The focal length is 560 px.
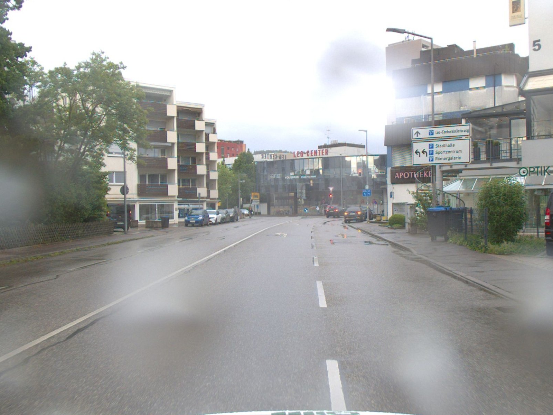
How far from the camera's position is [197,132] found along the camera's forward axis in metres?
74.6

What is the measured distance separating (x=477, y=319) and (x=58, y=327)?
5.60 meters

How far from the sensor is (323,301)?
9066mm

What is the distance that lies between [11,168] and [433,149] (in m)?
16.6

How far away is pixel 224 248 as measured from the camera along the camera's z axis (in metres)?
20.9

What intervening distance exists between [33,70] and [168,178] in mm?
35945

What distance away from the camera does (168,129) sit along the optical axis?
205 ft

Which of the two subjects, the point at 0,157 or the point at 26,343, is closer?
the point at 26,343

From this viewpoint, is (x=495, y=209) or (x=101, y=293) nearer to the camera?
(x=101, y=293)

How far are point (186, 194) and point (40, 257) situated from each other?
51.2 m

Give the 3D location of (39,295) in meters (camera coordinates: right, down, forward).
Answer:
(-4.42, 1.56, 10.53)

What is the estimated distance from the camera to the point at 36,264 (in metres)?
17.9

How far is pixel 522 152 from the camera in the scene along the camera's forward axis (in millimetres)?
26352

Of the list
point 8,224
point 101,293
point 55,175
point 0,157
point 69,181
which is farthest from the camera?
point 69,181

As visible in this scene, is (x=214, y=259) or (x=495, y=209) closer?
(x=214, y=259)

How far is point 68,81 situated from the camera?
2655cm

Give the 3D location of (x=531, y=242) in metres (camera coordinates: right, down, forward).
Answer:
(8.87, 1.17, 19.30)

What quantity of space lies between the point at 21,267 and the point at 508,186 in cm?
1562

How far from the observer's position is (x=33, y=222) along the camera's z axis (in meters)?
26.3

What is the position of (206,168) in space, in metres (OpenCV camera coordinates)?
(-9.17, -4.80, 73.38)

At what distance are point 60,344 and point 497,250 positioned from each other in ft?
45.4

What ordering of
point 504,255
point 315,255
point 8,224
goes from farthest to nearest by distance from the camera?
point 8,224, point 315,255, point 504,255

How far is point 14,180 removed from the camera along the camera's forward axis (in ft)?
77.5
